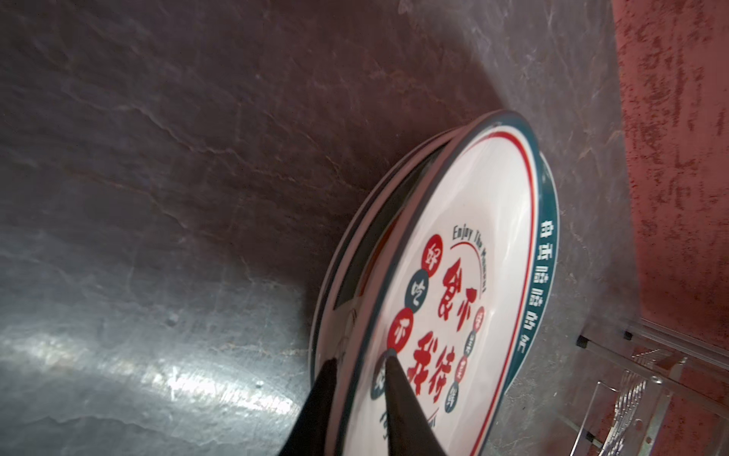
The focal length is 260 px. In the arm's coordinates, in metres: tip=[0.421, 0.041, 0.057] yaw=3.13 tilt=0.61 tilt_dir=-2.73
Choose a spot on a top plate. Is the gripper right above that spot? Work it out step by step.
Top plate: at (474, 236)
Where the gripper would land: (316, 314)
Error right in the picture ≈ 0.093 m
Error up in the picture ≈ 0.029 m
Picture right, in the arm's axes = (cos(yaw), sin(yaw)) = (cos(3.13), sin(3.13)) = (-1.000, 0.012)
Picture up, in the arm's axes = (-sin(yaw), cos(yaw)) = (-0.012, -1.000)
Move = error right * picture right + error up * picture up = 0.093 * (-1.000, 0.012) + 0.029 * (-0.012, -1.000) = (-0.093, -0.028) m
New position = tip + move = (0.421, 0.041) + (-0.093, -0.028) = (0.328, 0.013) m
Length of the move = sqrt((-0.093)^2 + (-0.028)^2) = 0.097 m
Lined up (within 0.02 m)? 0.097 >= 0.02, so no
